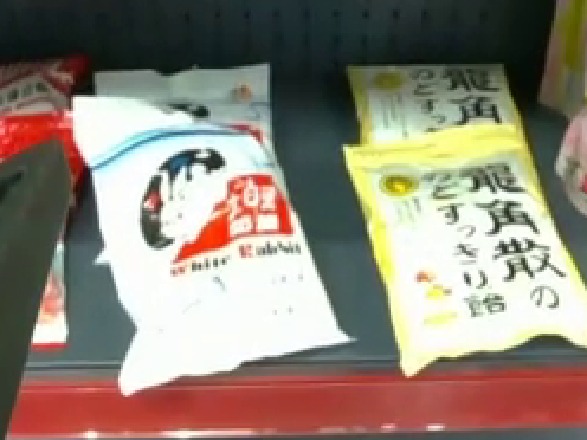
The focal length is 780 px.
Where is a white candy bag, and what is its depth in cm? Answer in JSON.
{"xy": [216, 277], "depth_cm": 44.0}
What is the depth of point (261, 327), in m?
0.433
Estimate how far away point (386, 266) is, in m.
0.482
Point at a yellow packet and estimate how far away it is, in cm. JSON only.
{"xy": [486, 287], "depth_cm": 46.3}
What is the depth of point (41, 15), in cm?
58.7
